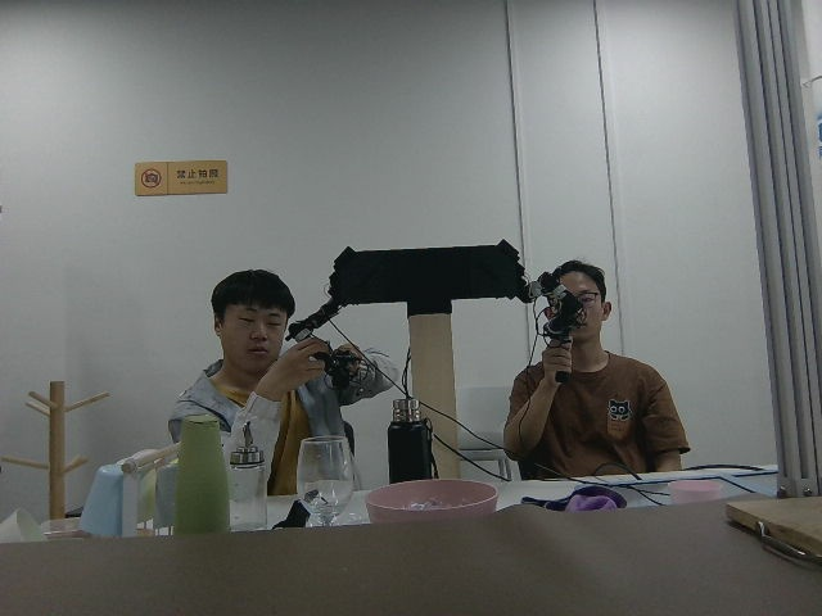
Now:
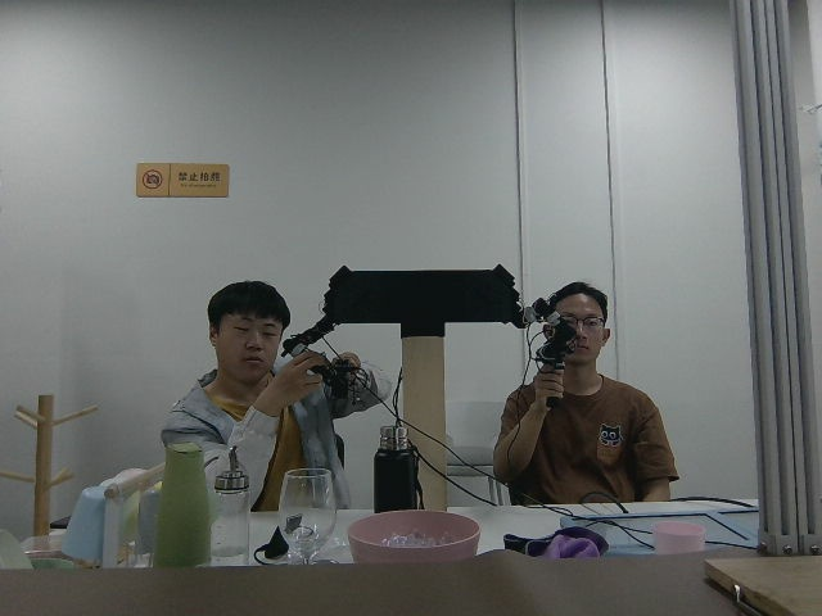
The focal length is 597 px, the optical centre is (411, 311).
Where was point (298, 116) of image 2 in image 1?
[294, 109]
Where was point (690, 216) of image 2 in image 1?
[689, 194]
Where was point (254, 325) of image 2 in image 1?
[259, 315]
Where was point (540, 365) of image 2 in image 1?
[548, 340]
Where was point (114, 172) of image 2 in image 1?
[112, 172]
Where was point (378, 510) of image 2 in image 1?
[394, 482]
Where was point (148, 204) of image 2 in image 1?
[147, 203]
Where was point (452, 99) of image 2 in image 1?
[447, 86]
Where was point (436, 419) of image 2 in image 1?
[446, 395]
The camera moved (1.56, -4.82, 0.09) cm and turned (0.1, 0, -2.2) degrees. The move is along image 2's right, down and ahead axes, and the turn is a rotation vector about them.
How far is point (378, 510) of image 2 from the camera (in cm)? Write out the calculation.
In image 1: (394, 482)
Lens distortion: small
Without the rotation = (394, 482) rotated by (-0.1, 0, 2.2) degrees = (387, 482)
Parallax in y = 482 - 510 = -28 px
Pixels from centre = 482 - 311 = 171 px
Depth = (focal length · move down - pixels from centre · move ahead) / parallax = (597 · (-4.82) - 171 · 0.09) / (-28) = (-2877.54 - 15.39) / (-28) = -2892.93 / (-28) = 103.3 cm
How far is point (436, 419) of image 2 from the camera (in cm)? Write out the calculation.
In image 1: (446, 395)
Lens distortion: small
Without the rotation = (446, 395) rotated by (-0.1, 0, 2.2) degrees = (443, 397)
Parallax in y = 397 - 419 = -22 px
Pixels from centre = 397 - 311 = 86 px
Depth = (focal length · move down - pixels from centre · move ahead) / parallax = (597 · (-4.82) - 86 · 0.09) / (-22) = (-2877.54 - 7.74) / (-22) = -2885.28 / (-22) = 131.1 cm
